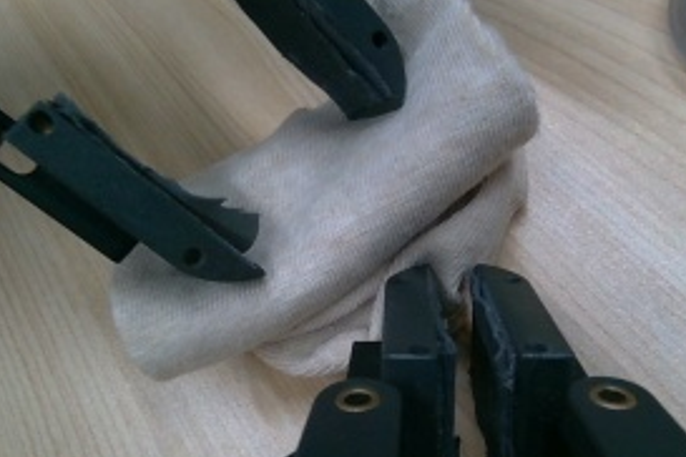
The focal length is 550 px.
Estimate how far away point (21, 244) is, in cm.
15.2
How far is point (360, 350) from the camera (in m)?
0.079
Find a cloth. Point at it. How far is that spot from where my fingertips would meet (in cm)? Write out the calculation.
Where the fingertips would meet: pixel (449, 305), depth ≈ 11.2 cm
Cloth: pixel (383, 194), depth ≈ 8.6 cm
Forward = object depth − fingertip depth = 8.6 − 11.2 = -2.6 cm
Right of the fingertips ≈ -1.2 cm
Down from the fingertips ≈ -1.9 cm
Straight-line distance = √(forward² + right² + down²) = √((-2.6)² + (-1.2)² + (-1.9)²) = 3.4 cm
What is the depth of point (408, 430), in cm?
6.7
